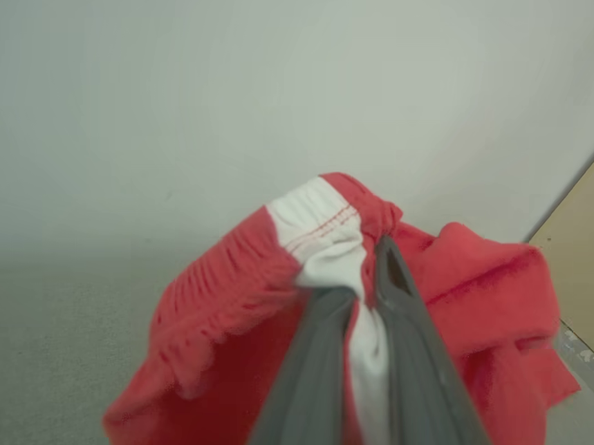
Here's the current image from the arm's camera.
How far into the scene is the point at (401, 30), counting from the camera? -> 45.8 cm
What's the depth of the point at (131, 349) in this frame? -> 32.7 cm
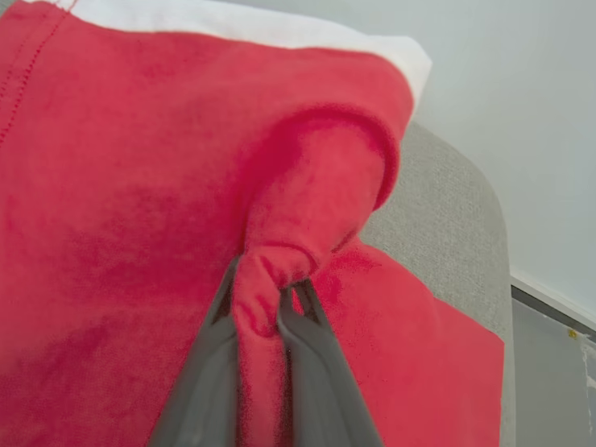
How far into the scene is the point at (547, 314), counting from the camera? -> 85.4 cm
What's the depth of the point at (527, 319) in this frame? -> 85.9 cm
